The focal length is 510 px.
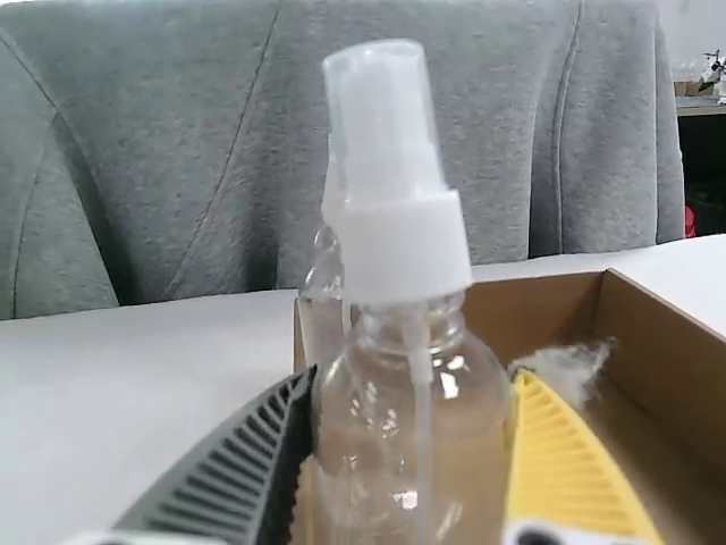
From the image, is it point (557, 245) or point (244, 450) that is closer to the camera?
point (244, 450)

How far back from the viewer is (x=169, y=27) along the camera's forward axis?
31.7 cm

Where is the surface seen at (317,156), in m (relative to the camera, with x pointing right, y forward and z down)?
(-0.025, 0.349, -0.076)

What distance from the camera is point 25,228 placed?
1.160 feet

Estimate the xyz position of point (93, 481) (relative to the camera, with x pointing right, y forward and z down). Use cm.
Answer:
(-11.4, 22.5, 9.3)

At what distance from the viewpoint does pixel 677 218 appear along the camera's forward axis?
430mm

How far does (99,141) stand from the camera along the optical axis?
0.345 metres

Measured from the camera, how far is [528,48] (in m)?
0.352

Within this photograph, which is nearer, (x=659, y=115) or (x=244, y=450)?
(x=244, y=450)

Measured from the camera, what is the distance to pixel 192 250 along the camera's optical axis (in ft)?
1.238

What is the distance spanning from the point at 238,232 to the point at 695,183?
1.634 m

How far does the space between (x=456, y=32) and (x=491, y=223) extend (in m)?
0.138

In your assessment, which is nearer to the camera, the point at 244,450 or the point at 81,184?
the point at 244,450

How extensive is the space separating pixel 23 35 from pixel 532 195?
14.52 inches

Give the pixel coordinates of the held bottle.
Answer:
[402, 430]

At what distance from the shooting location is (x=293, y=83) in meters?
0.328

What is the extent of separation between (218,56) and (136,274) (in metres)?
0.170

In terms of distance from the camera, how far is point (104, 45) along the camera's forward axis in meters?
0.322
